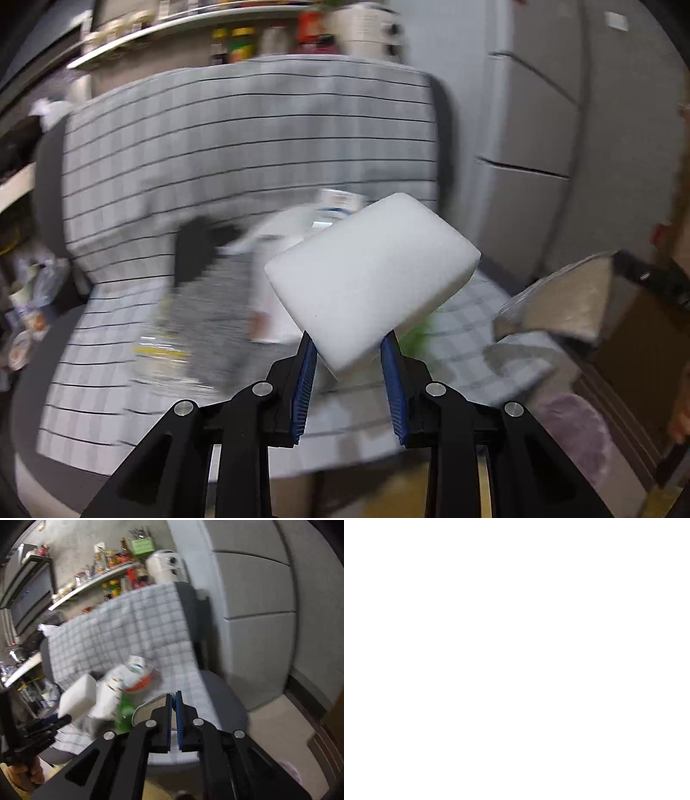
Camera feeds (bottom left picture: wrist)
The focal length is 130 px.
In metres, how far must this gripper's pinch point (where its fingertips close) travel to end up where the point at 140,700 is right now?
0.31

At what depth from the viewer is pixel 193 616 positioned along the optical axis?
465 millimetres

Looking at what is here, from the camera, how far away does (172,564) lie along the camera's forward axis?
1.932 ft

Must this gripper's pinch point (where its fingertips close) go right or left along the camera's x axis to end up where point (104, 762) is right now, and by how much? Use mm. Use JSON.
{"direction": "left", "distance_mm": 34}

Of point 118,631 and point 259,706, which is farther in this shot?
point 259,706

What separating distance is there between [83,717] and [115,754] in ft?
1.18

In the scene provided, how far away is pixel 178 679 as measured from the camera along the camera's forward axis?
0.47 meters

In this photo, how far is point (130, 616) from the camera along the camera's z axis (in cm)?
46.3

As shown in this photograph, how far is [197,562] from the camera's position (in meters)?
0.49

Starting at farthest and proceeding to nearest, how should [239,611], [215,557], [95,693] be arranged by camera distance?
[239,611]
[215,557]
[95,693]

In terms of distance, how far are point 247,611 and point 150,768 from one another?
0.59 m

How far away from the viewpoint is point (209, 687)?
1.257 ft

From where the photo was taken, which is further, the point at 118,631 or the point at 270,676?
the point at 270,676

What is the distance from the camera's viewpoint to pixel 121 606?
0.46 meters

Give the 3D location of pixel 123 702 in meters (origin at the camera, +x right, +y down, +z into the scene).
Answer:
(-0.123, 0.096, 0.313)

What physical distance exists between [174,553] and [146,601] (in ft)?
1.43

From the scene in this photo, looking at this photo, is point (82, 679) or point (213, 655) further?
point (213, 655)

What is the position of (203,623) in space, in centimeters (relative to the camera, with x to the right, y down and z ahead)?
(12.5, -16.3, 48.9)

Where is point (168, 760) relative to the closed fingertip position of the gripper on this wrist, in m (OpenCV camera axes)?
(-0.007, 0.150, 0.081)

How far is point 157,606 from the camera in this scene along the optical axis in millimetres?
461

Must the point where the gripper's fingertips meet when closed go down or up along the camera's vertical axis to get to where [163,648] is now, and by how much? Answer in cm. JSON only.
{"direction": "up", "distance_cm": 9.8}

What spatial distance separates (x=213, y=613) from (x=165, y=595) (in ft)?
0.79

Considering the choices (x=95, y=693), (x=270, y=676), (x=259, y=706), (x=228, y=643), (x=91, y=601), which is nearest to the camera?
(x=95, y=693)

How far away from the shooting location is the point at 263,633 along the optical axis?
0.48 m

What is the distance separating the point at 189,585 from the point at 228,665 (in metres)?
0.38

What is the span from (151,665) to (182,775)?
0.36 meters

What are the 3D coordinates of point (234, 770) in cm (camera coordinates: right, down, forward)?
(3.4, 5.7, 4.9)
